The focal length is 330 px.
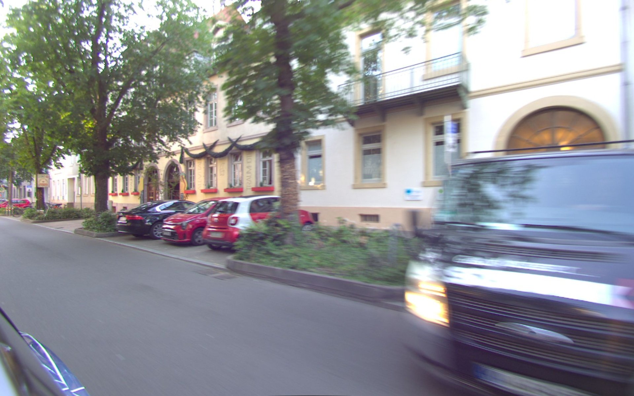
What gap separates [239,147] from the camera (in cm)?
1746

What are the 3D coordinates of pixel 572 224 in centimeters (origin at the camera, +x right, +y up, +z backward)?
(186, -19, -236)

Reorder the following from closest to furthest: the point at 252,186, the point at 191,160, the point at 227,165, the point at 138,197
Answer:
the point at 252,186
the point at 227,165
the point at 191,160
the point at 138,197

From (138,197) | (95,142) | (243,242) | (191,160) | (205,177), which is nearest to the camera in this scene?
(243,242)

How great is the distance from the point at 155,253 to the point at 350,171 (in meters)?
7.50

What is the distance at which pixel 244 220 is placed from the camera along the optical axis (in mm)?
8833

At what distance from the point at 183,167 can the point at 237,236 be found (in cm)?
1476

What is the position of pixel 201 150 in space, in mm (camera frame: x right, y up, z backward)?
(-6731, 2776, -20123)

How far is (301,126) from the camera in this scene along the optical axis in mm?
6481

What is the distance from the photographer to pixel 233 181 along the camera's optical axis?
60.6 ft

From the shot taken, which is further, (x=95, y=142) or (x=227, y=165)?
(x=227, y=165)

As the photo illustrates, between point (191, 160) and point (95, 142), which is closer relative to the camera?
point (95, 142)

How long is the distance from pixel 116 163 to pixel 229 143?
5756mm

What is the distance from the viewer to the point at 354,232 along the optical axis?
32.6 ft

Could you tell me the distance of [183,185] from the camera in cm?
2141

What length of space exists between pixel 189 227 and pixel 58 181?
1699 inches

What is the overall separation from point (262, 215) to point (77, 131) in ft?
29.8

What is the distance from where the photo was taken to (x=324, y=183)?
14.0 m

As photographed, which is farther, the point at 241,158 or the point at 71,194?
the point at 71,194

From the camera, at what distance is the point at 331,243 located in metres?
8.29

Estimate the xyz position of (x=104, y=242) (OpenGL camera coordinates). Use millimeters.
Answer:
(-7682, -1625, -12169)

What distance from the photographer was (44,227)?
61.0 feet

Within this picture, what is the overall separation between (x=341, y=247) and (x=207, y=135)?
47.7 feet
